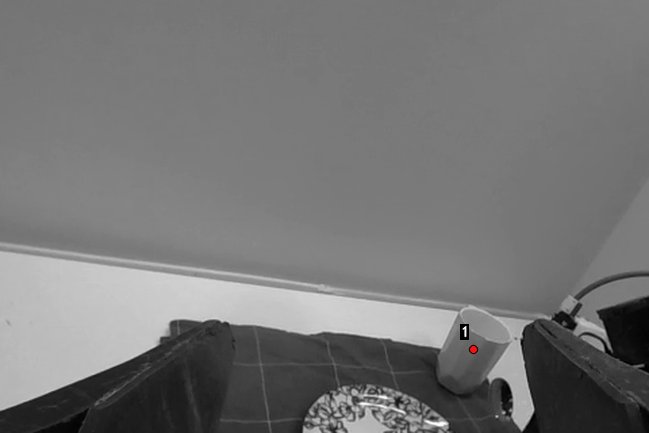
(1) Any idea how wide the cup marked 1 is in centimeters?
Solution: 7.8 cm
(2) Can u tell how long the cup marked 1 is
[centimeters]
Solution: 12.4 cm
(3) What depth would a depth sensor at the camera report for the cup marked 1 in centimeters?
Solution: 73.3 cm
